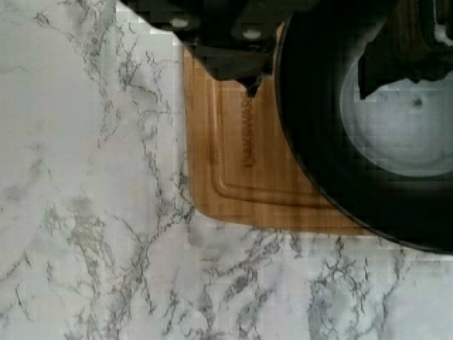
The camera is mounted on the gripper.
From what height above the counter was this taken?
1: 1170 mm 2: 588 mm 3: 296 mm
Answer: 3
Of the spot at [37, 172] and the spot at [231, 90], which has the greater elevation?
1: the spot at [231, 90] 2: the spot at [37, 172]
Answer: 1
